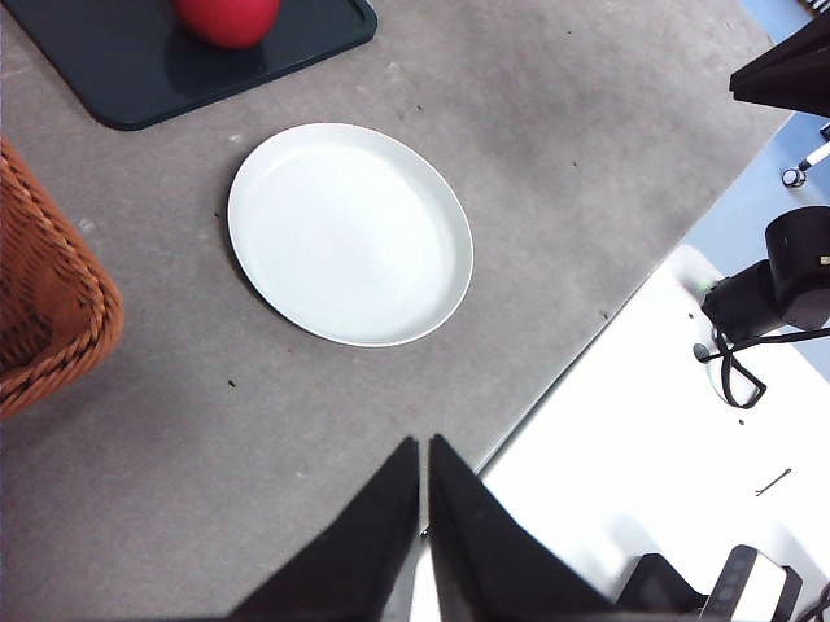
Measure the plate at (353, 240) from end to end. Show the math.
Real span ≈ 18.8 cm
Edge pixels: (260, 145), (440, 324)
Span in the image = √((440 − 260)² + (324 − 145)²) = 254 px
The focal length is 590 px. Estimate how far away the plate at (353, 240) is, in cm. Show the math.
Distance from the camera = focal length × real span ÷ span in the image = 590 × 18.8 ÷ 254 = 43.7 cm
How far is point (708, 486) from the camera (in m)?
0.491
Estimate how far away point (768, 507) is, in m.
0.506
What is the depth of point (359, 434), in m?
0.396
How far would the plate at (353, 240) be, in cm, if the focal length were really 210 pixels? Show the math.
Distance from the camera = focal length × real span ÷ span in the image = 210 × 18.8 ÷ 254 = 15.5 cm
